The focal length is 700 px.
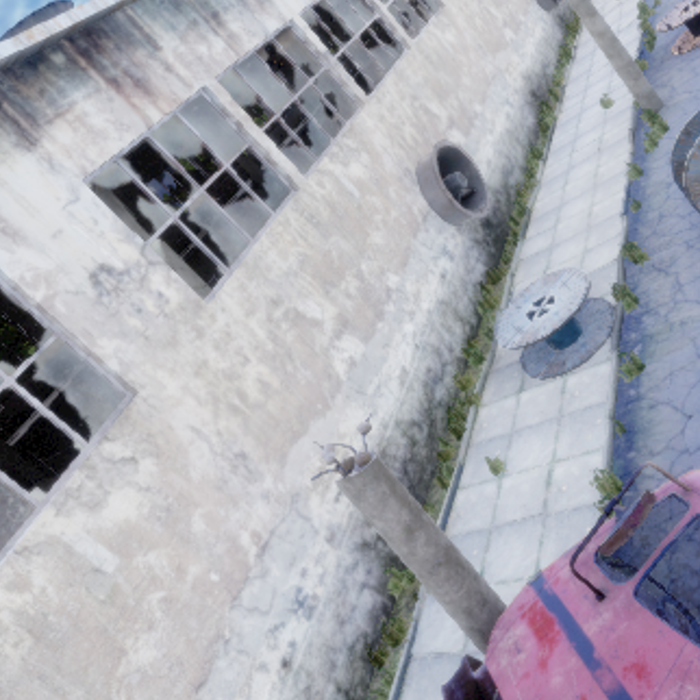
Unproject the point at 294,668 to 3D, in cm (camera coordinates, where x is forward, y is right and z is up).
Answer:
(1007, -74, -427)

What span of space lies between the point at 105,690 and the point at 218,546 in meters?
2.13

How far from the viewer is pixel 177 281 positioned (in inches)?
425

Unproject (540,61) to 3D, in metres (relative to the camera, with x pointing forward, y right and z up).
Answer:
(26.22, 7.53, 11.45)

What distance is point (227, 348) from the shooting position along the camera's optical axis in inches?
435

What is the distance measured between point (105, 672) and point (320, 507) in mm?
3890

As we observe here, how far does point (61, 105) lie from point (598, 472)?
978cm

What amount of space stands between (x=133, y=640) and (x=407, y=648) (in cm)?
398

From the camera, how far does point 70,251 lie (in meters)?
9.73

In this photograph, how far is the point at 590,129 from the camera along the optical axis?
20.3 meters

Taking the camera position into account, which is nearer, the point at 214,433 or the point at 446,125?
the point at 214,433

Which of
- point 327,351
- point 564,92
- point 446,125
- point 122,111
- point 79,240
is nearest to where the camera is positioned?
point 79,240

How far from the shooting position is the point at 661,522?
9043 mm

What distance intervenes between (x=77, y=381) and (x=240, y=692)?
1920 cm

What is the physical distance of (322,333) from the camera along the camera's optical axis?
1264cm

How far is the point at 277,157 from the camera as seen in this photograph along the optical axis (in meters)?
13.4

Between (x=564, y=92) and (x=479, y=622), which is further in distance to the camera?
(x=564, y=92)

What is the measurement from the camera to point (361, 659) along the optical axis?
35.8 ft

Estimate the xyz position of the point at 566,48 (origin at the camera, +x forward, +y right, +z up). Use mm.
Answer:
(27487, 9007, 12581)

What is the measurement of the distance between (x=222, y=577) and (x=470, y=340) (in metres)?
8.25

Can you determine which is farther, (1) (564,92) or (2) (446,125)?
(1) (564,92)

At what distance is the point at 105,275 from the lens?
9980mm

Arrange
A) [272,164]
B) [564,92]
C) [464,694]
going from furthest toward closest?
[564,92]
[272,164]
[464,694]
